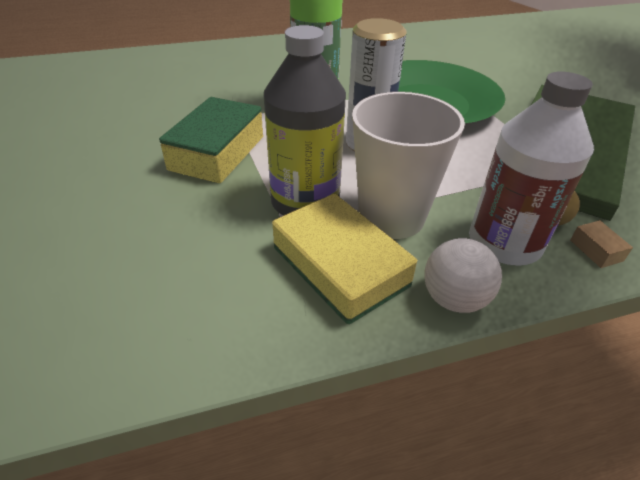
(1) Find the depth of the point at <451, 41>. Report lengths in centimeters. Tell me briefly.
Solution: 80 cm from the camera.
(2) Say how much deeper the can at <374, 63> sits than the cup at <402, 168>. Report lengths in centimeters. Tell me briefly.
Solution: That's about 9 cm.
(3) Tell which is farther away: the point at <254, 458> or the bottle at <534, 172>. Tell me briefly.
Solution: I think the point at <254, 458>.
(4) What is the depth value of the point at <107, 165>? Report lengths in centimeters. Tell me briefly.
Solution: Maybe 50 cm.
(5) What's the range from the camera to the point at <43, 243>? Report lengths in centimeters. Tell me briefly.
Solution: Roughly 41 cm.
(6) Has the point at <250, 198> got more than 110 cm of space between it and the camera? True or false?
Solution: False.
